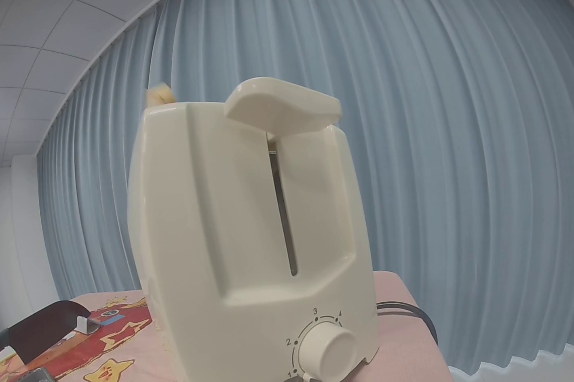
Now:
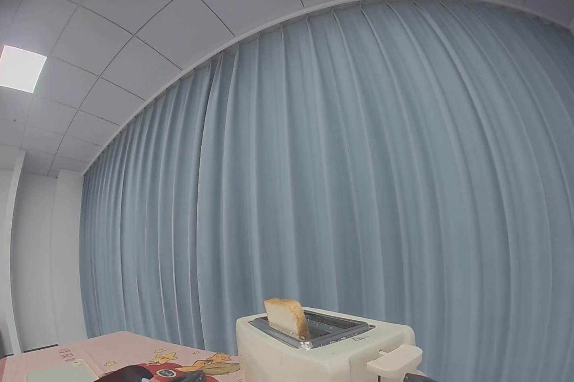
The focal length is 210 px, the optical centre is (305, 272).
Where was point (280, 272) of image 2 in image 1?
hidden
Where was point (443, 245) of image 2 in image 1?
[413, 161]
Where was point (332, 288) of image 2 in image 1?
hidden
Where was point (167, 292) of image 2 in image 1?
[130, 252]
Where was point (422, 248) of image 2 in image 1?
[390, 165]
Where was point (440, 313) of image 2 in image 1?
[415, 234]
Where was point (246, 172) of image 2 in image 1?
hidden
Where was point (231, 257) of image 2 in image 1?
hidden
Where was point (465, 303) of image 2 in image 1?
[440, 223]
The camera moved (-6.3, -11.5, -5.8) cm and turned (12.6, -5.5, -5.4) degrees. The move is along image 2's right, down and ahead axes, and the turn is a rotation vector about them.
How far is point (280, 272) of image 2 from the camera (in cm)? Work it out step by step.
In image 1: hidden, so can't triangulate
Depth ≈ 103.5 cm
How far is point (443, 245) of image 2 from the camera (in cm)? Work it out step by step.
In image 1: (413, 161)
Lens distortion: too large to triangulate
Depth ≈ 79.6 cm
